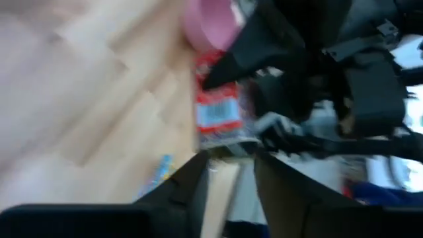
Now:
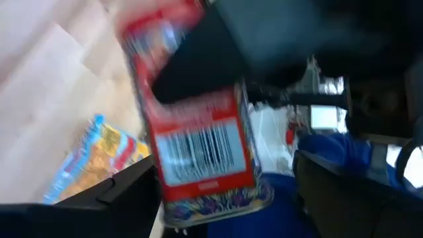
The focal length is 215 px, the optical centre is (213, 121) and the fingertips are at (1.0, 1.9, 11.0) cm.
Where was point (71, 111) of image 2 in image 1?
[149, 151]
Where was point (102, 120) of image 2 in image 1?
[169, 159]
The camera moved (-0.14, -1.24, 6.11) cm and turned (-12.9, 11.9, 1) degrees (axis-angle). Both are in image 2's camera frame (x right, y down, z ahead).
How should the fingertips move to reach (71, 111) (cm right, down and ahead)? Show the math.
In image 1: (149, 151)
Lens distortion: small
Corrected for the turn = (149, 151) rotated by (12.9, -11.9, -1) degrees = (97, 104)
Disparity in x = 97 − 71 = 26 px
Pixels from centre = 97 − 213 = -116 px
Depth = (focal length × move right − pixels from centre × move ahead) ÷ disparity = (215 × (-0.14) − (-116) × 6.11) ÷ 26 = (-30.1 − (-708.76)) ÷ 26 = 678.66 ÷ 26 = 26.1 cm
Right of the camera ≈ -17.4 cm
Down from the camera ≈ -1.2 cm
From the fingertips = (right, down, depth) − fingertips = (-17.4, -1.2, 26.1) − (1.0, 1.9, 11.0) = (-18.4, -3.1, 15.1) cm
Between the fingers? no
